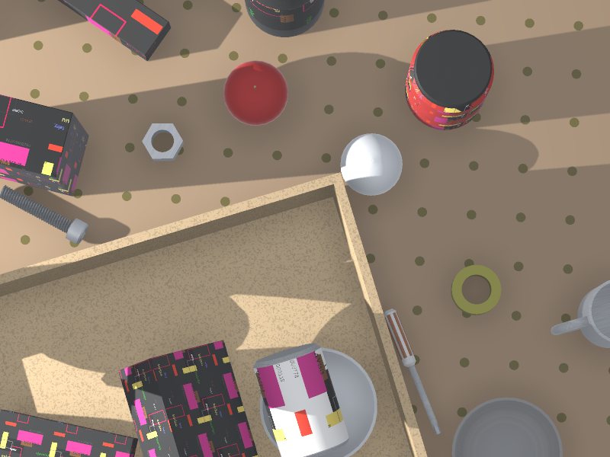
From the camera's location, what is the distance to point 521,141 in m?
2.496

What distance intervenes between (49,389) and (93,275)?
0.433 ft

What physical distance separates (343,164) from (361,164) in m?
0.026

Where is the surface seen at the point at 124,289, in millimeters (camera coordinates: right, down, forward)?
(-195, 66, 2479)

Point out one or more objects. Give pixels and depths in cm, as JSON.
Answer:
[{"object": "screwdriver", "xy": [409, 360], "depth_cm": 245.9}, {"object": "bolt", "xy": [46, 215], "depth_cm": 247.1}]

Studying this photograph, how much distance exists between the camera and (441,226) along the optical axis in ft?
8.160

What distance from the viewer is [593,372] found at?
2471 mm

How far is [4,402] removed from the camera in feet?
8.094

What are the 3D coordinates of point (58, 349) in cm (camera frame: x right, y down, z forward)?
(-26.6, 13.1, 247.2)

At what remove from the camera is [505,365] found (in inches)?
97.32

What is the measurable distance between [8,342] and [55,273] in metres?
0.109

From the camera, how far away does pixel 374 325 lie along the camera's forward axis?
243.2cm

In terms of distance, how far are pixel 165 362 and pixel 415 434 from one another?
0.270 meters

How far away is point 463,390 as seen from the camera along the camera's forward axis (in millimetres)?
2470

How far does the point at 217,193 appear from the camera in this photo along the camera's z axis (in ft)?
8.175
